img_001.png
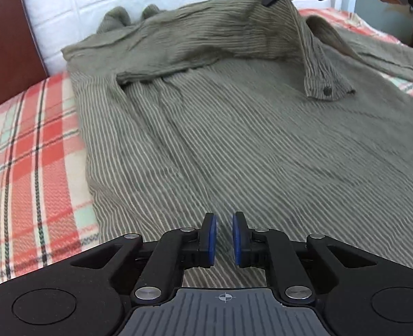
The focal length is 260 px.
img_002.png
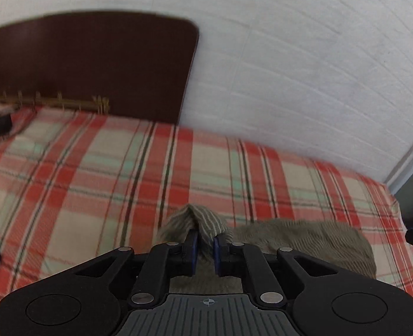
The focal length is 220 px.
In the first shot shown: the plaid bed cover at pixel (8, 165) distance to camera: 27.3 cm
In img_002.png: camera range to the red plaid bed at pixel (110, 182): 34.0 cm
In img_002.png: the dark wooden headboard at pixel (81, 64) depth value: 39.0 cm
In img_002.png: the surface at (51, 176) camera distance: 31.3 cm
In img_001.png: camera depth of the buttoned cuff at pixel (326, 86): 27.7 cm
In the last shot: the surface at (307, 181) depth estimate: 46.1 cm
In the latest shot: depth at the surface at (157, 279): 6.7 cm
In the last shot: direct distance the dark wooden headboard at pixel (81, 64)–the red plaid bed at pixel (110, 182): 28.0 cm
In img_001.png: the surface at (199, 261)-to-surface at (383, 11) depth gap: 54.7 cm
